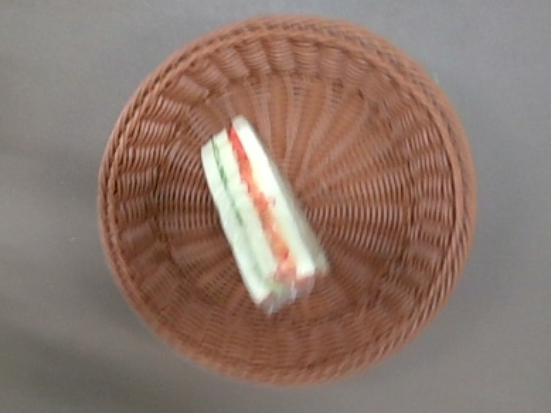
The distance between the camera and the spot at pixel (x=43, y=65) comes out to 46.6 cm.
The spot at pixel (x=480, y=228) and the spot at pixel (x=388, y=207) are 8.7 cm apart.
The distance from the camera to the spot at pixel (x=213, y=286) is 49.1 cm.
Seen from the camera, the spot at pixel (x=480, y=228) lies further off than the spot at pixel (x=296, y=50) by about 7.0 cm.
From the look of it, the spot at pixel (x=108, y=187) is 43.1 cm from the camera.
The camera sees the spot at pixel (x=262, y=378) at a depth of 46.2 cm.
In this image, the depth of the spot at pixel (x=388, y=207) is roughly 47.2 cm.
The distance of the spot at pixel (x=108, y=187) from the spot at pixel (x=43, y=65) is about 12.8 cm.
